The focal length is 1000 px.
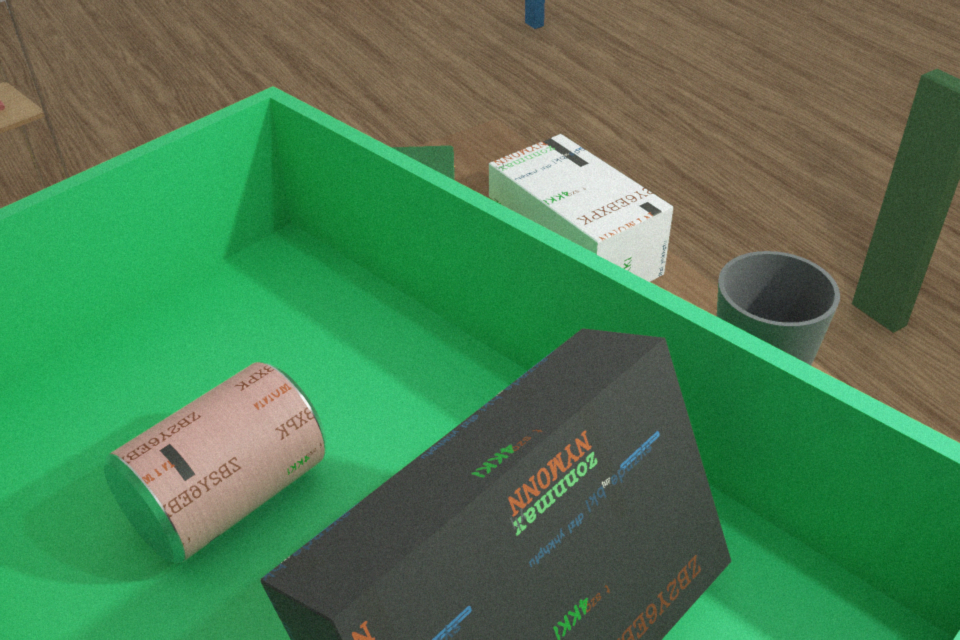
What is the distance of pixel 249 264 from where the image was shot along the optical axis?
794mm

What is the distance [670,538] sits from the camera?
1.675 feet

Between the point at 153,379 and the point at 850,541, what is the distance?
18.30 inches

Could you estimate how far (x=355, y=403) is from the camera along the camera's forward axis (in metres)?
0.676

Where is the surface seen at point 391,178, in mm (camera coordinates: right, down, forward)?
(-62, -99, 698)

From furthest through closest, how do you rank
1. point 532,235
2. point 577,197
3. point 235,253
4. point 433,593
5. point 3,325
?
point 235,253 → point 577,197 → point 3,325 → point 532,235 → point 433,593

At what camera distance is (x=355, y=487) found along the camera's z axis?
2.039ft

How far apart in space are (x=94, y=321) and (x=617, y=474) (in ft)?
1.436

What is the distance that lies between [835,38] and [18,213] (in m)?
2.857

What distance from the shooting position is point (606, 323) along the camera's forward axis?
0.612 metres

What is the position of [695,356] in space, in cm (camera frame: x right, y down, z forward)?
(12.4, 2.1, 57.1)

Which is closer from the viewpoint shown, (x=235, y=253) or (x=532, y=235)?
(x=532, y=235)

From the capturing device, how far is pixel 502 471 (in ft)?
1.422

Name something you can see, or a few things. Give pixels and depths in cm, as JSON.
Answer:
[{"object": "box", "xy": [528, 517], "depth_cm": 44.3}]

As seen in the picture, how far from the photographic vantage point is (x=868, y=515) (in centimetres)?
53.8

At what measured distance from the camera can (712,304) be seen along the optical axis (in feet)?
2.474

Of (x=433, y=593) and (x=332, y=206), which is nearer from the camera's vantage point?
(x=433, y=593)

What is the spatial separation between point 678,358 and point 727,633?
0.507 ft
